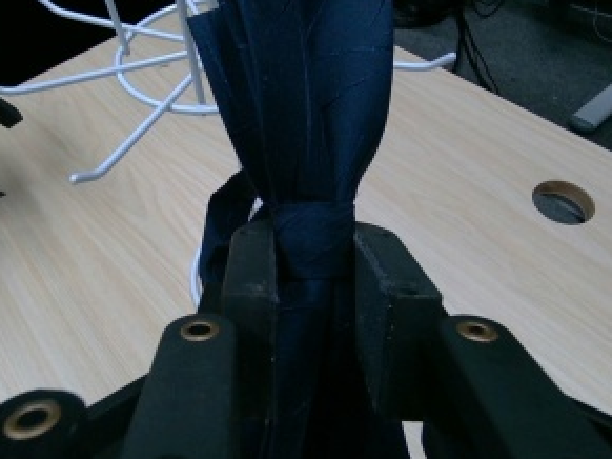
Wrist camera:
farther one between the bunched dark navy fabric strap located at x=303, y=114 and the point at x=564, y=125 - the point at x=564, y=125
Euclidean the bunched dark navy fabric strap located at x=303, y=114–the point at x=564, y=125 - 57 inches
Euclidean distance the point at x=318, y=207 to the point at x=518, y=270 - 13 inches
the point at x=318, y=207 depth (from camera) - 4 inches
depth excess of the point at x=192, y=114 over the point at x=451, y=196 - 3 inches
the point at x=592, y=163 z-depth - 17 inches
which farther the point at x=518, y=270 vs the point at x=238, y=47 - the point at x=518, y=270
